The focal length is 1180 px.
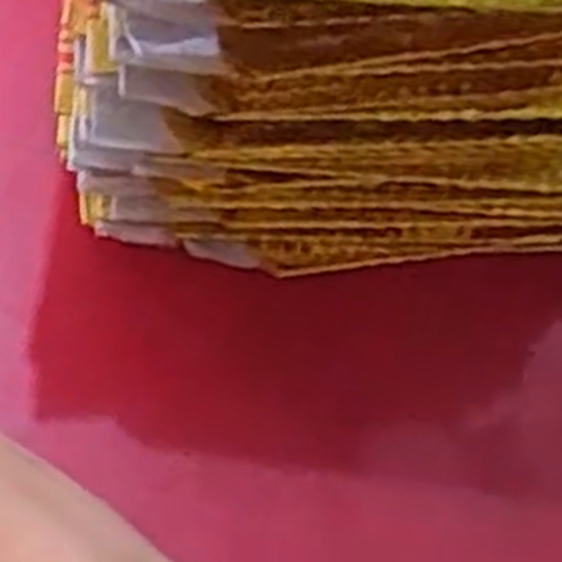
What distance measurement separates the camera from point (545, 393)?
10.14 inches

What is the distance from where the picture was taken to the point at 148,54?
0.194 m

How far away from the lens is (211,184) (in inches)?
9.09

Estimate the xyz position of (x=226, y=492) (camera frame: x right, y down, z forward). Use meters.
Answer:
(-0.011, 0.040, 0.231)

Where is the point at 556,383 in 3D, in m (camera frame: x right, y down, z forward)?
(0.057, 0.021, 0.259)

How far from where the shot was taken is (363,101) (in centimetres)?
20.9

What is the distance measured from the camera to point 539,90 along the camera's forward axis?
0.211 meters

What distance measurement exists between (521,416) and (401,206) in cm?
5.1

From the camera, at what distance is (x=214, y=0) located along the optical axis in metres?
0.182

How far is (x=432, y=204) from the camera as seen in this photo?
242mm

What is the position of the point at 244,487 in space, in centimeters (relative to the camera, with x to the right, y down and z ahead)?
(-0.7, 3.9, 23.3)

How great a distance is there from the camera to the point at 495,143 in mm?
225

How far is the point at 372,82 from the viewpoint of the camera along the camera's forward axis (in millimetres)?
204
